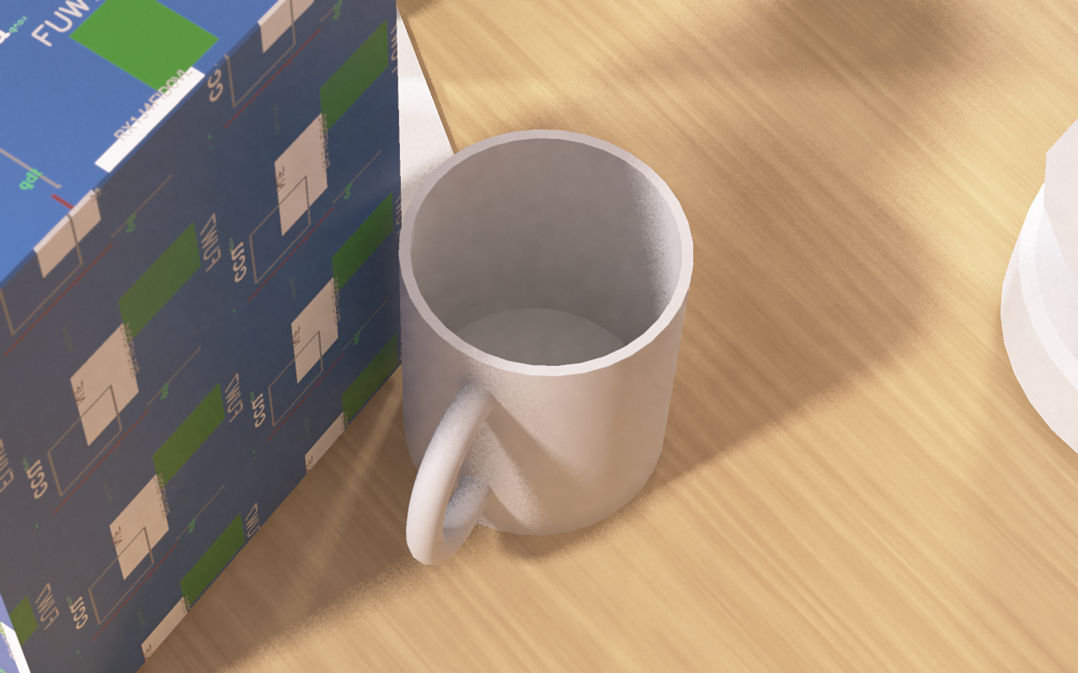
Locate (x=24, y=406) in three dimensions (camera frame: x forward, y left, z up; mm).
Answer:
(515, 112, -15)

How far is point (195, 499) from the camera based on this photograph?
630 millimetres

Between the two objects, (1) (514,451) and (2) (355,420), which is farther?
(2) (355,420)

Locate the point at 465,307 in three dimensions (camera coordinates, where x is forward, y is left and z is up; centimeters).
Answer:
(71.2, 2.2, 0.9)

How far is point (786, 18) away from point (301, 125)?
277mm

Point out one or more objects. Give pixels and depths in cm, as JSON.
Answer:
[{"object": "mug", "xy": [540, 294], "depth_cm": 71.9}]

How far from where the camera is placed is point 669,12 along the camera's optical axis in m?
0.793

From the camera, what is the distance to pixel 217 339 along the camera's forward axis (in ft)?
1.923

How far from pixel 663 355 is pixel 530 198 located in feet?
0.230

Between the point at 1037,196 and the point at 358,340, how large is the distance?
21.4 cm

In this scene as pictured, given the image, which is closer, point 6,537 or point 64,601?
point 6,537

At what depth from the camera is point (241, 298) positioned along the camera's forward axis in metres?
0.585

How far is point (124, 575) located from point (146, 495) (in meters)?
0.028

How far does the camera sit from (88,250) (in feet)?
1.648

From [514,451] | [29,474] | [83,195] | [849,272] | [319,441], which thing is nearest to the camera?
[83,195]

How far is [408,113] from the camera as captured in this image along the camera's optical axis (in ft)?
2.508

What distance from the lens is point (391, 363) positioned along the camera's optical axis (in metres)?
0.707

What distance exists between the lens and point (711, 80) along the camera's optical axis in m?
0.779
